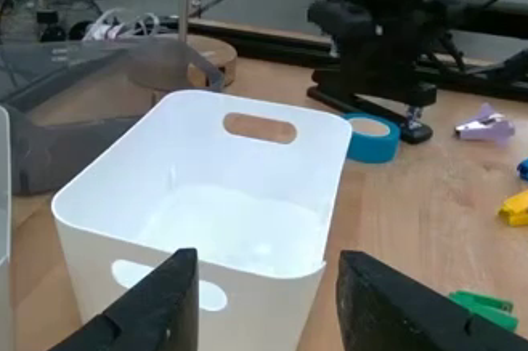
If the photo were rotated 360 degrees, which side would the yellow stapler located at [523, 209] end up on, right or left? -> right
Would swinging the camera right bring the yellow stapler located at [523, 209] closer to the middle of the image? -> yes
